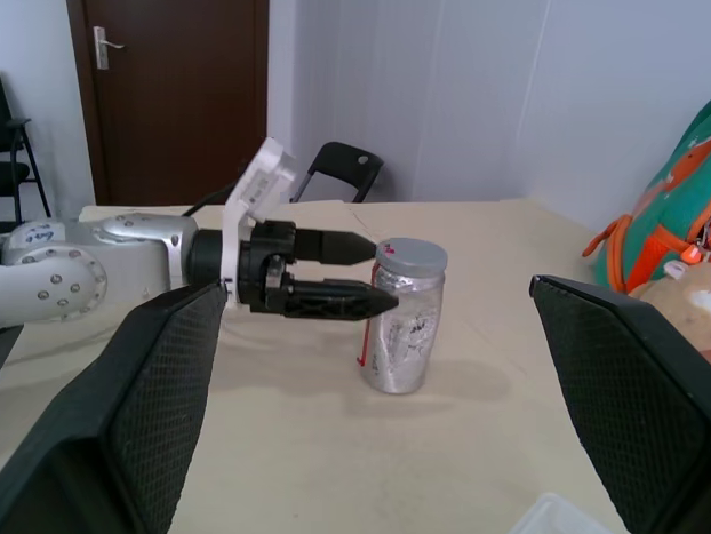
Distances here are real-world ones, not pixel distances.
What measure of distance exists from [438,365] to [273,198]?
0.639ft

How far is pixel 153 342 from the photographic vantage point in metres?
0.067

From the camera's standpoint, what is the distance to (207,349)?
88mm

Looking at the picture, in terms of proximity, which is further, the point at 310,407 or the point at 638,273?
the point at 638,273

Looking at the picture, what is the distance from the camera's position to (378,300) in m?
0.283

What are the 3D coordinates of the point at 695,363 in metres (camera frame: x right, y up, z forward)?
(0.048, -0.014, 0.063)

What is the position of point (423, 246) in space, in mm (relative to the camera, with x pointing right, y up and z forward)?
(48, 15, 320)

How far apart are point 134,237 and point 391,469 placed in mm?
211

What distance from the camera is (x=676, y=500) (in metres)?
0.062

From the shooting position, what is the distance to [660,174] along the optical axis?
510 millimetres

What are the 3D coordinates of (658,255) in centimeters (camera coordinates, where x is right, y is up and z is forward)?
(27.8, 1.0, 41.1)

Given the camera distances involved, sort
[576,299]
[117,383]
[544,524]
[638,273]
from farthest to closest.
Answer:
1. [638,273]
2. [544,524]
3. [576,299]
4. [117,383]

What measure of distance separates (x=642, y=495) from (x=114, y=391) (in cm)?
7.8

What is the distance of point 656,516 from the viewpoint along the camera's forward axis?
65 millimetres

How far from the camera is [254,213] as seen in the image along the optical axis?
0.270 m

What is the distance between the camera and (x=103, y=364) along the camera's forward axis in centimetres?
6.4

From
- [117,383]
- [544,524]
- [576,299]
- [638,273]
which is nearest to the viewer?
[117,383]

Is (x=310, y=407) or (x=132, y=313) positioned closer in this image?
(x=132, y=313)

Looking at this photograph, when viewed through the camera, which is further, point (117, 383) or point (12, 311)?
point (12, 311)

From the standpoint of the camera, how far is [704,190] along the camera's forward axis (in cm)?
39.0

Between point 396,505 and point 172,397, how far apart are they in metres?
0.217

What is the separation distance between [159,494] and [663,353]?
0.077m

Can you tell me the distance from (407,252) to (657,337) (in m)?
0.240
